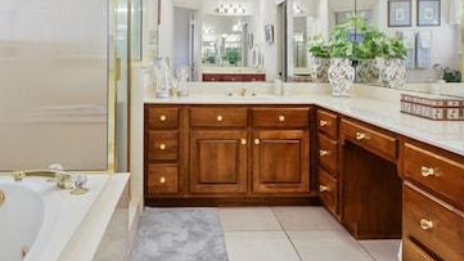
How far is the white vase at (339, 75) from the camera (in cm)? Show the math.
Edge pixels: (341, 58), (341, 98)
Physical size ≈ 32.0 cm
Size in pixels = 98 − 58 = 40 px
Focal length ≈ 390 px
Depth = focal length × physical size ÷ size in pixels = 390 × 32.0 ÷ 40 = 312.0 cm
